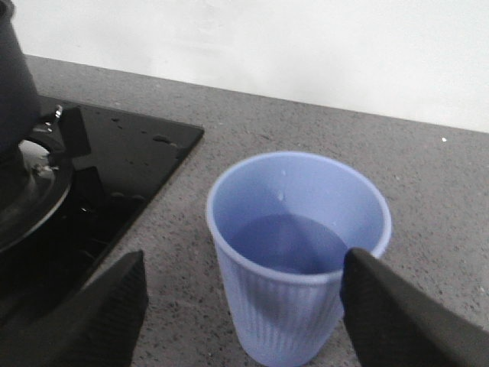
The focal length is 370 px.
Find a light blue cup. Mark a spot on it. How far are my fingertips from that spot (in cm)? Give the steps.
Where the fingertips would meet: pixel (249, 277), depth ≈ 11.7 cm
Light blue cup: pixel (286, 309), depth ≈ 16.0 cm
Ahead = object depth - fingertip depth = 16.0 - 11.7 = 4.3 cm
Right of the fingertips ≈ 1.6 cm
Down from the fingertips ≈ 2.5 cm
Straight-line distance = √(ahead² + right² + down²) = √(4.3² + 1.6² + 2.5²) = 5.2 cm
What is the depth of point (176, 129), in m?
0.400
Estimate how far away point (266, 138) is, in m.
0.401
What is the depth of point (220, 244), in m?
0.155
